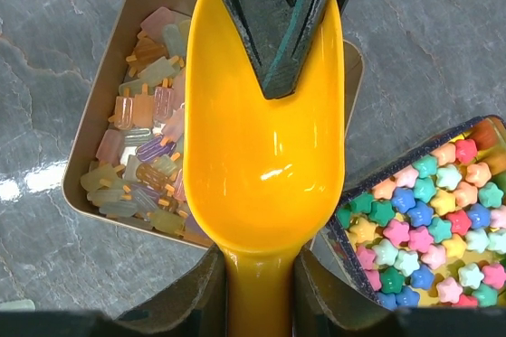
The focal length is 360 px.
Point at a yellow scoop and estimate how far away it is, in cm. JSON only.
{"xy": [262, 152], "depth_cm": 14.6}
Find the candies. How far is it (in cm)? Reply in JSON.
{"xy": [145, 161], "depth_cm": 29.3}
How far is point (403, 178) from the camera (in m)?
0.32
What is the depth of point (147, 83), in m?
0.29
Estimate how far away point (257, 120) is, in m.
0.15
